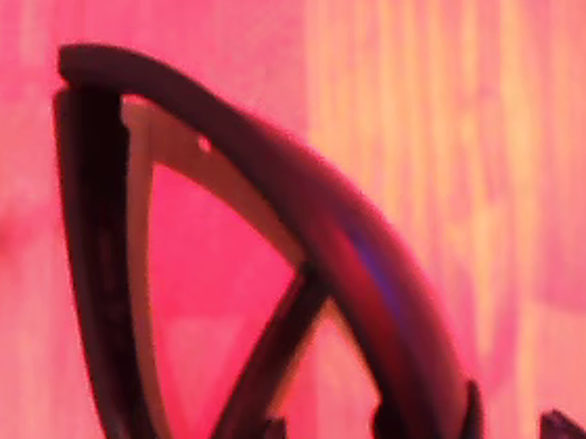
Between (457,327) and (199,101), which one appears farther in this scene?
(457,327)

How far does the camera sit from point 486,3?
0.533 ft

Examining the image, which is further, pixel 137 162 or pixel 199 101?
pixel 137 162

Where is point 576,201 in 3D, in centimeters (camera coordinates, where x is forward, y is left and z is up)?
(15.8, -4.8, 0.3)

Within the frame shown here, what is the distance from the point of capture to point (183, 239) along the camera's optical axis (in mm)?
165

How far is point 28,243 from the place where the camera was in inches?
6.61

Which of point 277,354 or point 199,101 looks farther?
point 277,354

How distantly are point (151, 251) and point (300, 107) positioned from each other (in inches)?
1.40

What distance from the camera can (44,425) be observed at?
16.5cm

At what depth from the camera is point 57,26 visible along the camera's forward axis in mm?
171

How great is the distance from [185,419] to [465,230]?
5.7 cm

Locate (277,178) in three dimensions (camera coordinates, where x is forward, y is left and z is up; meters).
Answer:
(0.125, 0.002, 0.005)

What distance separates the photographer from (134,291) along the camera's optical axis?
0.165m

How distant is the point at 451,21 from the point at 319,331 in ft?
0.191

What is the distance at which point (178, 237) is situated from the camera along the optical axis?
16.5 cm

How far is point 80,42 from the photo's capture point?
0.559ft

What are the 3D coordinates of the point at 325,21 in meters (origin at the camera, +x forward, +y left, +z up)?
(0.166, -0.006, 0.034)

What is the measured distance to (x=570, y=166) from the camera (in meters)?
0.158

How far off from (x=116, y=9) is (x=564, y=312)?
94 millimetres

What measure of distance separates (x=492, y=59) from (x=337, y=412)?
66 mm

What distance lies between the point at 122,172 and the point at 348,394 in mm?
54
